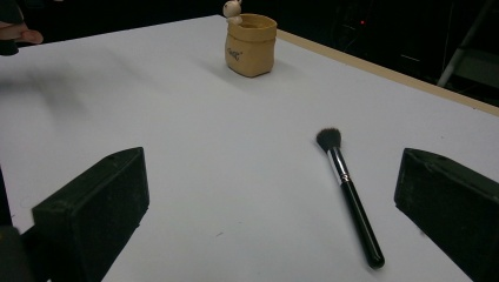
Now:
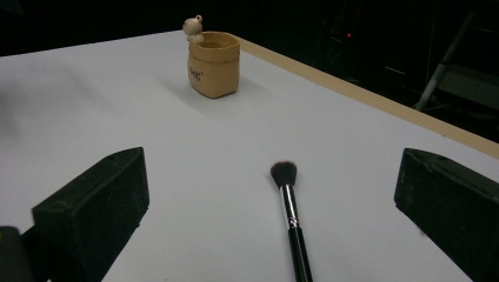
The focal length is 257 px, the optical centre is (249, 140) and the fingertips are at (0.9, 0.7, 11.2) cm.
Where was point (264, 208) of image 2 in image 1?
[314, 168]
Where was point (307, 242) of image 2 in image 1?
[358, 195]
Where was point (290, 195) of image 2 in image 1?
[338, 156]
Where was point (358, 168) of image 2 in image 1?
[395, 136]
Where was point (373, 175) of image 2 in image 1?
[410, 142]
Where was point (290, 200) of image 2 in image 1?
[338, 159]
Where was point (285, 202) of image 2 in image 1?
[334, 162]
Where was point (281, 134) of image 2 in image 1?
[320, 107]
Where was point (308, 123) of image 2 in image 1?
[344, 98]
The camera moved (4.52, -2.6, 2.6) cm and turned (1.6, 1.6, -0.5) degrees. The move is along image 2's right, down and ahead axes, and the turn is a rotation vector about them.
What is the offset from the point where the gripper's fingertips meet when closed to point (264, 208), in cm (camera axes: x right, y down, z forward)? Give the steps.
Same point in image 1: (314, 168)
Lens distortion: small
Without the rotation = (314, 168) rotated by (-1.6, -1.6, 0.5) degrees = (306, 176)
Shift in x = 306 - 264 = 42 px
Pixels from centre = 306 - 249 = 57 px
Depth = (focal length * move right - pixels from centre * move ahead) / shift = (257 * 4.52 - 57 * 2.6) / 42 = (1161.64 - 148.2) / 42 = 1013.44 / 42 = 24.1 cm
Right of the camera = (x - centre x) * depth / focal length = (264 - 249) * 24.1 / 257 = 1.4 cm
Down from the camera = (y - centre y) * depth / focal length = (208 - 140) * 24.1 / 257 = 6.4 cm
Offset = (right, down, depth) - fingertips = (1.4, 6.4, 24.1) - (0.9, 0.7, 11.2) = (0.5, 5.7, 12.9) cm
Between the fingers? no
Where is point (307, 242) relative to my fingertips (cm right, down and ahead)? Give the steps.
Same point in image 1: (358, 195)
Lens distortion: small
Without the rotation = (358, 195) rotated by (-1.6, -1.6, 0.5) degrees = (350, 203)
Shift in x = 350 - 307 = 43 px
Pixels from centre = 350 - 249 = 101 px
Depth = (focal length * move right - pixels from centre * move ahead) / shift = (257 * 4.52 - 101 * 2.6) / 43 = (1161.64 - 262.6) / 43 = 899.04 / 43 = 20.9 cm
Right of the camera = (x - centre x) * depth / focal length = (307 - 249) * 20.9 / 257 = 4.7 cm
Down from the camera = (y - centre y) * depth / focal length = (242 - 140) * 20.9 / 257 = 8.3 cm
Offset = (right, down, depth) - fingertips = (4.7, 8.3, 20.9) - (0.9, 0.7, 11.2) = (3.8, 7.6, 9.7) cm
Between the fingers? no
